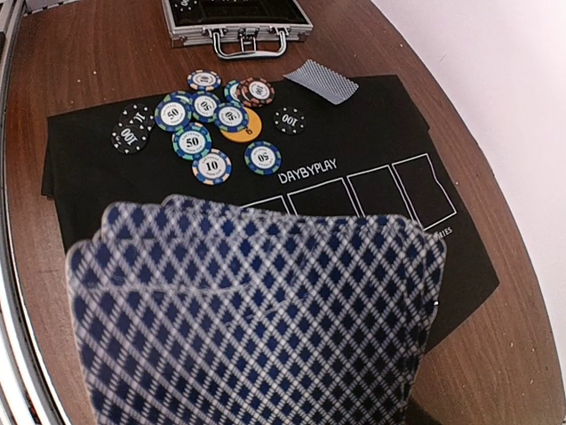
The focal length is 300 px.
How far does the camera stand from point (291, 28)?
37.6 cm

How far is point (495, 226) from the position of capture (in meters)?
0.417

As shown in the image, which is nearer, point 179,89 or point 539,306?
point 179,89

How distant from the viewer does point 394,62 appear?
0.476m

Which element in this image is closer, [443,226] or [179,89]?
[179,89]

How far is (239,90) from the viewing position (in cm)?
33.0

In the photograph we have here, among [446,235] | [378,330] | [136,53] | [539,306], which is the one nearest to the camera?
[378,330]

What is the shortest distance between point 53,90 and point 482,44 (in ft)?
2.180

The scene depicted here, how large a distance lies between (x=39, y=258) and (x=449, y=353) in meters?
0.463

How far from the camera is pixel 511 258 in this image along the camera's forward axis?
40.8 centimetres

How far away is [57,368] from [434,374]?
1.306 ft

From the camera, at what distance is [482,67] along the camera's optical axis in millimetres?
422

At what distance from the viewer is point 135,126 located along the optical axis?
0.275 meters

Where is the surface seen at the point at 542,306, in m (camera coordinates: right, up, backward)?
(0.492, -0.180, -0.405)

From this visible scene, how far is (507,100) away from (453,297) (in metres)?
0.360

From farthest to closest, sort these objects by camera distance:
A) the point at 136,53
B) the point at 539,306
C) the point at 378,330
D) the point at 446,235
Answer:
1. the point at 539,306
2. the point at 446,235
3. the point at 136,53
4. the point at 378,330

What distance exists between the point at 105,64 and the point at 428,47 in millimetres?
577

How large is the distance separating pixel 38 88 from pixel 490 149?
716 millimetres

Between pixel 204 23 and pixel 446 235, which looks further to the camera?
pixel 446 235

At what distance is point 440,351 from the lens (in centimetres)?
30.7

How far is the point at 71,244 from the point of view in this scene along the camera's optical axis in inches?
8.80

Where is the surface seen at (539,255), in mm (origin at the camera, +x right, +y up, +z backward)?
(478, -81, -417)

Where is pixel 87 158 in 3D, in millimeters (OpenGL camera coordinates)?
(-192, 52, -251)
